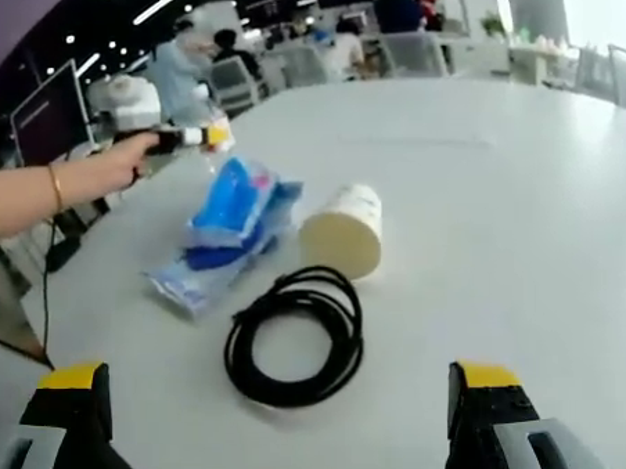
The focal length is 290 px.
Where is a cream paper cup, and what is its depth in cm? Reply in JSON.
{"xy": [344, 230], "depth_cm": 23.0}
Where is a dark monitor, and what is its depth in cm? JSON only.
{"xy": [46, 118], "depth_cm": 55.6}
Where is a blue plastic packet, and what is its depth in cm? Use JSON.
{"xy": [223, 224], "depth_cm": 33.5}
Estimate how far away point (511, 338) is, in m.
0.157
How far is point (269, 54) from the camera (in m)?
2.687
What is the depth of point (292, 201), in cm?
36.2
